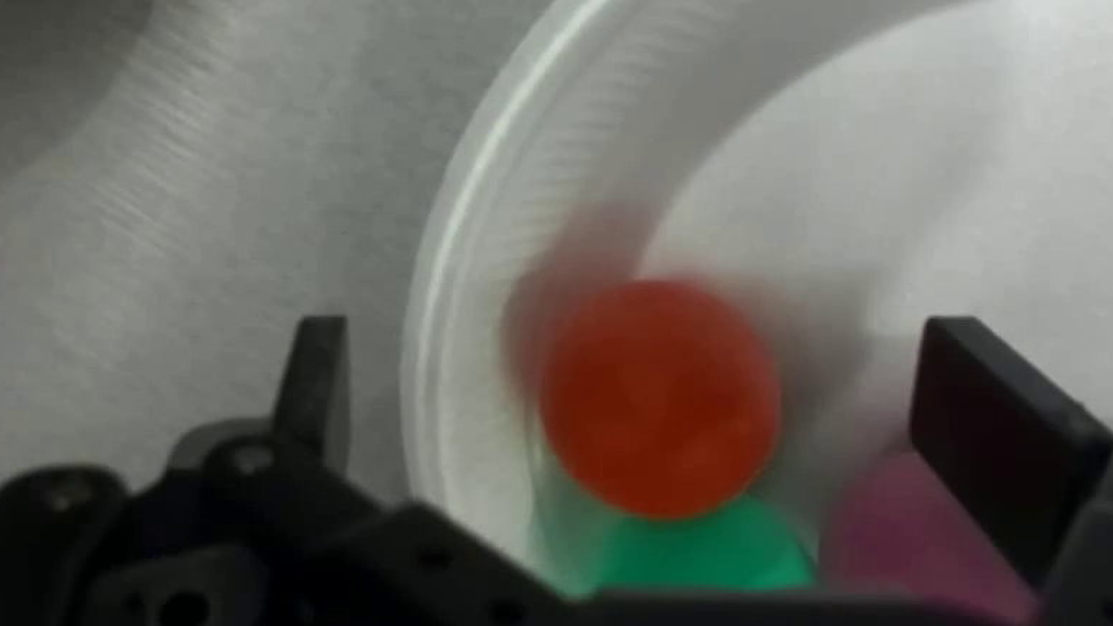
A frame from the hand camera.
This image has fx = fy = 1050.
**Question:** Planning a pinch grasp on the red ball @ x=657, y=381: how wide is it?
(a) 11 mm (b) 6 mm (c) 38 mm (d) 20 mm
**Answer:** (c)

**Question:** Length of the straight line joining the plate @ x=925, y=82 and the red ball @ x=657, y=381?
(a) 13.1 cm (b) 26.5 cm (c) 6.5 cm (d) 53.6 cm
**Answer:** (c)

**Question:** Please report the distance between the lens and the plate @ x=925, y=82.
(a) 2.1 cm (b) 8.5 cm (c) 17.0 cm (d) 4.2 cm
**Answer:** (c)

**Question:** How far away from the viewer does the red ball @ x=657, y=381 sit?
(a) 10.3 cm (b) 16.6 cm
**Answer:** (b)

